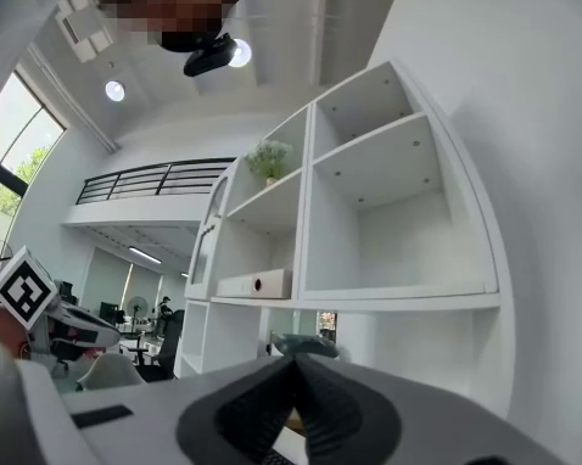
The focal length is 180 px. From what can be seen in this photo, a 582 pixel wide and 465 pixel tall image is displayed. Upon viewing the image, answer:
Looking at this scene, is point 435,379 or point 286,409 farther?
point 435,379

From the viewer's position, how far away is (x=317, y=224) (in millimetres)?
375

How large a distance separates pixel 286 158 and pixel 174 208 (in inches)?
101.25

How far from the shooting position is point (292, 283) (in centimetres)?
33.0

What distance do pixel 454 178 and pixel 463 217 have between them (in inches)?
2.33

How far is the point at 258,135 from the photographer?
341.1cm

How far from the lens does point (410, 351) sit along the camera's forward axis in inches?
20.17

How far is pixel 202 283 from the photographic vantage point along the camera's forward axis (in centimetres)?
61.3

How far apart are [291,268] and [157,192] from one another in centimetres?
337.2

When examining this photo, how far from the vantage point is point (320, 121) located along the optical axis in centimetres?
53.4

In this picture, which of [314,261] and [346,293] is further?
[314,261]

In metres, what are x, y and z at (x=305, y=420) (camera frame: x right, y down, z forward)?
(0.007, 0.108, 0.073)

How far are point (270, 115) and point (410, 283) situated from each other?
4221 mm

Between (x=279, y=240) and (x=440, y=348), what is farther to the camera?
(x=279, y=240)

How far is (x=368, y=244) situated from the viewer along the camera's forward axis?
50.8 cm

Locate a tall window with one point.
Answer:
(14,138)

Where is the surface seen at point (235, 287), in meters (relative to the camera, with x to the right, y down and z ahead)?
(-0.148, 0.144, 0.457)

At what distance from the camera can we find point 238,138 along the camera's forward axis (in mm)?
3391
